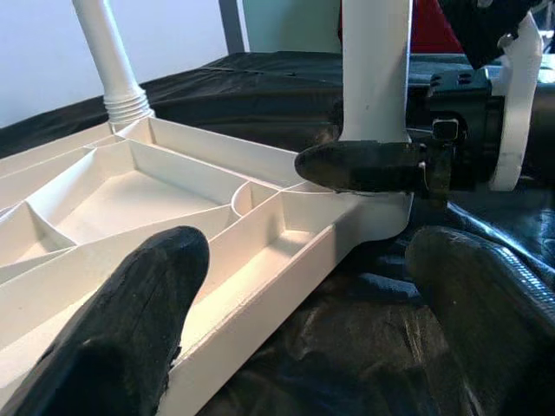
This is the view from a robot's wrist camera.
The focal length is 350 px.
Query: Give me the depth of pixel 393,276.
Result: Roughly 20.2 cm.
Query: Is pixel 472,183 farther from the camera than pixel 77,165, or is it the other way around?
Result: Pixel 77,165.
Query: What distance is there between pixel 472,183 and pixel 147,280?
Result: Roughly 17.2 cm.
